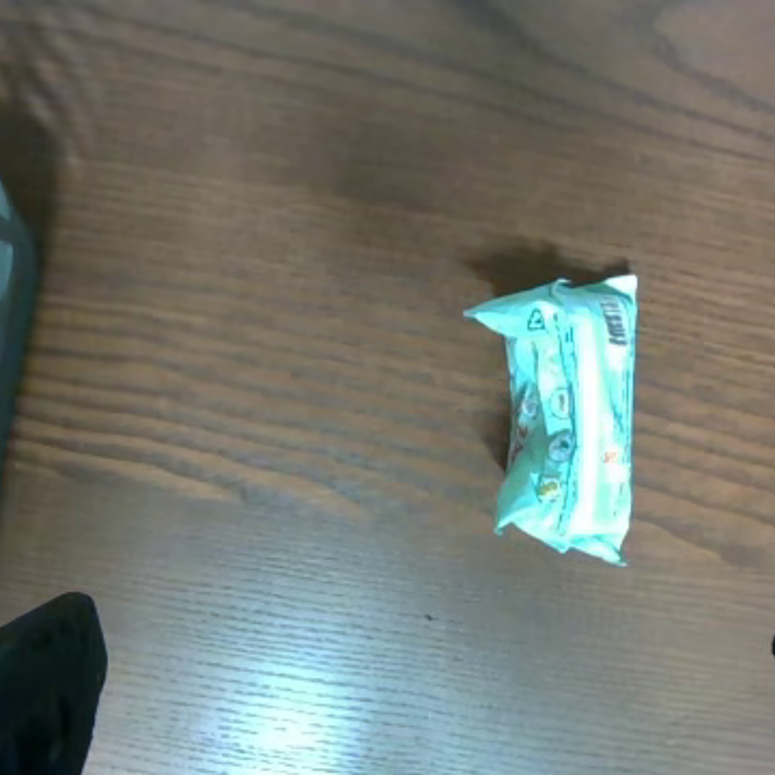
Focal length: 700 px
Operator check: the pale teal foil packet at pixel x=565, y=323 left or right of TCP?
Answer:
Right.
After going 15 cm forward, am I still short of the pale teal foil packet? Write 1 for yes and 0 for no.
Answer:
1
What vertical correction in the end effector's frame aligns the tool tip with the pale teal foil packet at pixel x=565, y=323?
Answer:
Down: 2.9 cm.
